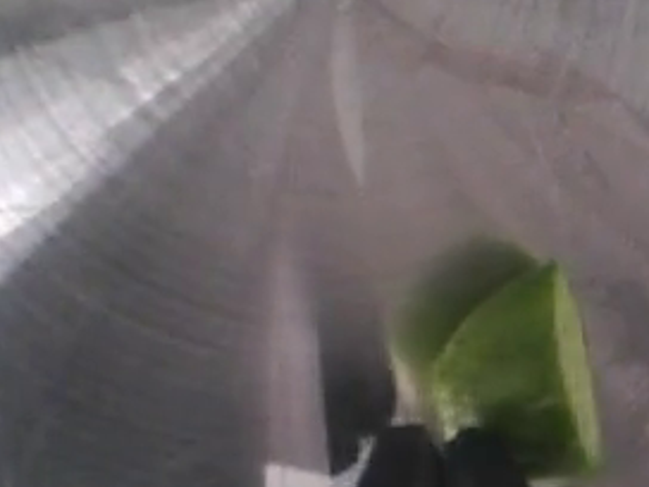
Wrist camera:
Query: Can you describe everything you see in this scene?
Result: A bright green piece of what looks like cut produce sits at the lower right, next to the dark tips of a gripper. Around it is a dull grey, metallic-looking surface with streaky scratches and reflections, and a bright shine runs along the upper left. The view is rather blurry.
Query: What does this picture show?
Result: It shows a blurry close-up of a green wedge-like piece near dark gripper tips, against a grey, shiny, metal-like surface.
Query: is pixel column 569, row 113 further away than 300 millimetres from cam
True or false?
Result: False
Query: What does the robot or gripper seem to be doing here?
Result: It seems to be picking up or placing a green piece that looks like cut produce.
